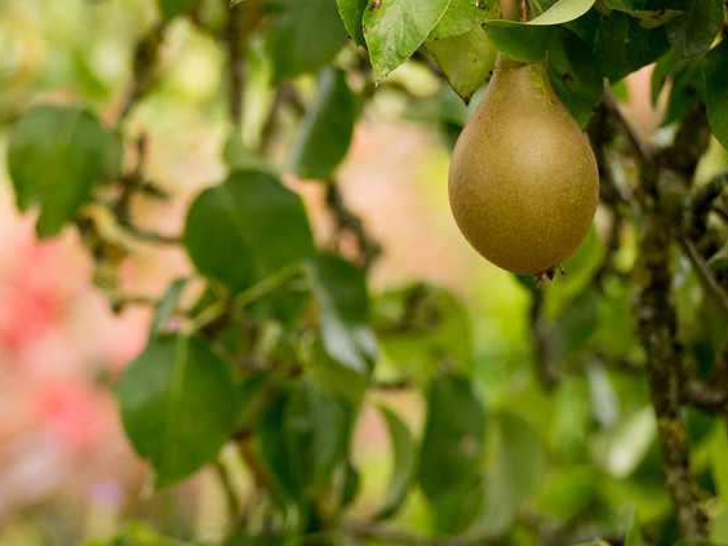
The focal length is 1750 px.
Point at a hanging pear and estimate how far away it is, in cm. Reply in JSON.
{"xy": [523, 174], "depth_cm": 68.1}
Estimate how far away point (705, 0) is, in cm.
69.9
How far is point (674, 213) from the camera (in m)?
0.899
